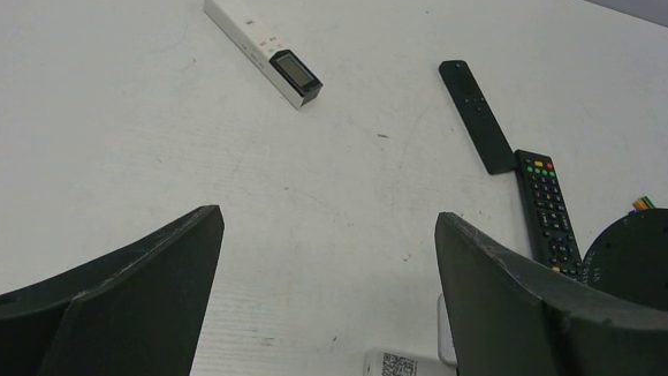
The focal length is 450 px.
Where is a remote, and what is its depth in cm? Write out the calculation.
Pixel: (491, 144)
Endpoints: (450, 61), (505, 172)
Size in the image = sqrt((505 - 450)^2 + (172 - 61)^2) = 124 px
Real size ≈ 14.9 cm
Distance from the camera = focal length * real size / size in the image = 450 * 14.9 / 124 = 54.1 cm
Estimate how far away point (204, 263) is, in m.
0.134
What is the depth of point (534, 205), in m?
0.470
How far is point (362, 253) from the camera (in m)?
0.400
